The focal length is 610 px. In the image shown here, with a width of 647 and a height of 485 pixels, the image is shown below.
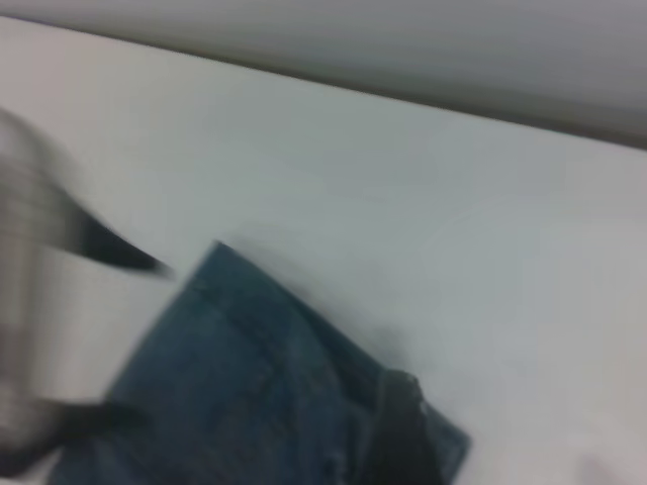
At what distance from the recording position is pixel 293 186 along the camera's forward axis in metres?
0.520

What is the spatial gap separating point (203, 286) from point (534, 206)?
10.17 inches

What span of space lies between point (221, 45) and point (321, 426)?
0.451 meters

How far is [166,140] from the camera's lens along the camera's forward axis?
1.983ft

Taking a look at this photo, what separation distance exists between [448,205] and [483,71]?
0.155 m

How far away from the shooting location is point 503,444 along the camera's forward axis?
0.376m

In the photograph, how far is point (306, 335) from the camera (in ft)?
1.442

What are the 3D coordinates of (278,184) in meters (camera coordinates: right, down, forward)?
(-0.034, -0.055, 0.528)

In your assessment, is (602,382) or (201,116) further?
(201,116)

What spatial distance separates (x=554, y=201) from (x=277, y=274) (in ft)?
0.695

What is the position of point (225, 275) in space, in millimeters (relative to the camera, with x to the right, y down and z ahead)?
(-75, 22, 497)

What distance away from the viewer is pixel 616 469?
34.7 cm

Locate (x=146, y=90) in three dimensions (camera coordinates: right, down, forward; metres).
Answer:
(-0.180, -0.165, 0.646)

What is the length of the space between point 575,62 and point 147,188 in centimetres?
38.9

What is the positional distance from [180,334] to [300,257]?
0.361ft

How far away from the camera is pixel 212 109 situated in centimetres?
59.7

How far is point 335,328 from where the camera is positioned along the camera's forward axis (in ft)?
1.470

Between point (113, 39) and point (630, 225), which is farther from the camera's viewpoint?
point (113, 39)

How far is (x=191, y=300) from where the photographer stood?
0.492 metres

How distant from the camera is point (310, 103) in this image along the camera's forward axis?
0.551 m

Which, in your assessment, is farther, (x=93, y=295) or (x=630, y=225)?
(x=93, y=295)
